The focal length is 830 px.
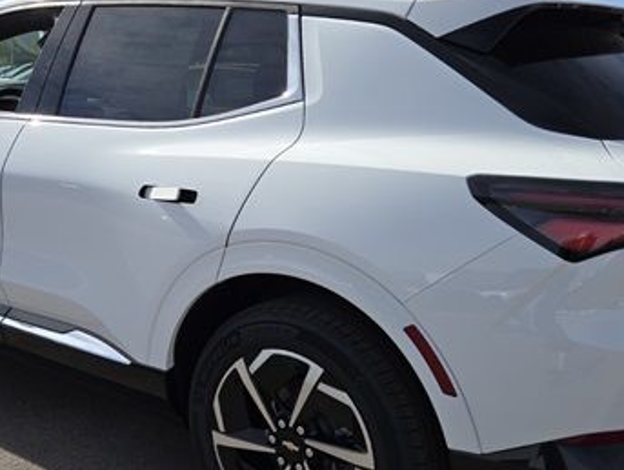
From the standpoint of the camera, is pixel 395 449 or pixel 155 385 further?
pixel 155 385

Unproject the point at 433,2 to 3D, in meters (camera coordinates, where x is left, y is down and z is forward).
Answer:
(-0.35, -0.66, 2.41)

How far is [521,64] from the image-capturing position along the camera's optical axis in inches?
91.6

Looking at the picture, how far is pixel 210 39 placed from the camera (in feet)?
9.20

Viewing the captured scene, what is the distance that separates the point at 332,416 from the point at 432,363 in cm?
37

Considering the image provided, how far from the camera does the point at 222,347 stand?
8.38 ft

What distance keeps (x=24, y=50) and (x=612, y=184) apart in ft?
8.34

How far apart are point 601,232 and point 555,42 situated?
722 mm

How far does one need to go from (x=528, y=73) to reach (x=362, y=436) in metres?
1.09

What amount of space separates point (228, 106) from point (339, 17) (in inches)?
17.8

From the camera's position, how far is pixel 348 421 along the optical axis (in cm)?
231

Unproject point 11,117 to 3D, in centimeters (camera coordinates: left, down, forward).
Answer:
(117, -46, 319)

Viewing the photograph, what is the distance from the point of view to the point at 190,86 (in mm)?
2800

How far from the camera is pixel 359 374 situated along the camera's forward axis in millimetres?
2253

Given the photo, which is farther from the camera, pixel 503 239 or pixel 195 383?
pixel 195 383

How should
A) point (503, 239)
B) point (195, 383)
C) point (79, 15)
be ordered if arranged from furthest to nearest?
1. point (79, 15)
2. point (195, 383)
3. point (503, 239)

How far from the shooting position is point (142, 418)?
3.67 m

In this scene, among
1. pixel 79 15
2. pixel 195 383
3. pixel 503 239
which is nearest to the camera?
pixel 503 239

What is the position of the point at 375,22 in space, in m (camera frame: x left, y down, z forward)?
(-0.18, -0.62, 2.45)

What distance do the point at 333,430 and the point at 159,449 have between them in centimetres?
127

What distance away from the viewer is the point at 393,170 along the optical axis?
222 cm

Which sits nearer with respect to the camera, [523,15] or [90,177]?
[523,15]

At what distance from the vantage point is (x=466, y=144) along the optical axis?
2.20 m
